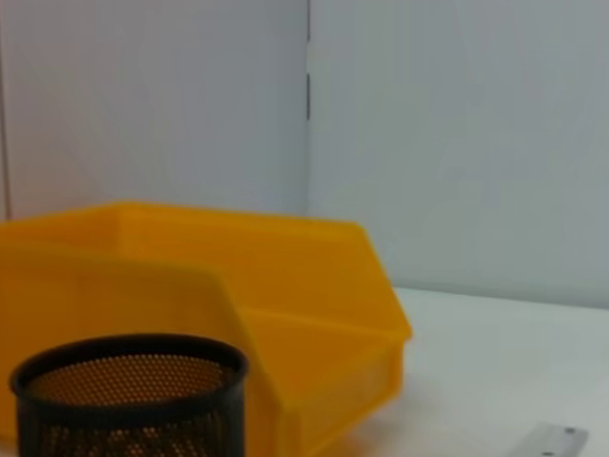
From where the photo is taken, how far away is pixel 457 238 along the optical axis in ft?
2.79

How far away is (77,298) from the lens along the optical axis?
0.46m

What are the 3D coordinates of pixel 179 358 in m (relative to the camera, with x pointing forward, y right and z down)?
(0.366, -0.050, 0.052)

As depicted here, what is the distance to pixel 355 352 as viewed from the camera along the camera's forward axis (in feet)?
1.70

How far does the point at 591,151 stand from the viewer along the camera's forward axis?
78.4cm

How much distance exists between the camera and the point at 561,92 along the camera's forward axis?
78.6 centimetres

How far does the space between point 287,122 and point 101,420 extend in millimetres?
589

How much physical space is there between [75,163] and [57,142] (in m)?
0.02

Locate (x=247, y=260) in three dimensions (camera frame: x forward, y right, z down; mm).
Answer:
(554, -34, 20)

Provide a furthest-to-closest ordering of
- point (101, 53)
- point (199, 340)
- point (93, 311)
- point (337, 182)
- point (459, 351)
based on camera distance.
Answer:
point (337, 182) → point (459, 351) → point (101, 53) → point (93, 311) → point (199, 340)

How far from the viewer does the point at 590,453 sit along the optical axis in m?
0.50

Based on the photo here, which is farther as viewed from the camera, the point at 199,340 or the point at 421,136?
the point at 421,136

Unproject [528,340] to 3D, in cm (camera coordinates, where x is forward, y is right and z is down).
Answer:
(70.3, 17.4, 8.7)

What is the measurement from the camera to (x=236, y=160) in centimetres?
77.5

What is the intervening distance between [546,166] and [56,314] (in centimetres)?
48.6

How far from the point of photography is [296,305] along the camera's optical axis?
54.1 centimetres

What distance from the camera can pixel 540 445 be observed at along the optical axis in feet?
1.61

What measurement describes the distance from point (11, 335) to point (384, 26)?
0.48 meters

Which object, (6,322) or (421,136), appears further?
(421,136)

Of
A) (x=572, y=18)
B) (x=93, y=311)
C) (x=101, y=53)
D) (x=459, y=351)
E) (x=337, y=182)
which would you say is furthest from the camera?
(x=337, y=182)

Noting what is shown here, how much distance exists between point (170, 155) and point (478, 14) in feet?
1.02

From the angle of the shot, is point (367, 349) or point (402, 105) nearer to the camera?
point (367, 349)

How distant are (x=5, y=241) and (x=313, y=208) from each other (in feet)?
1.51
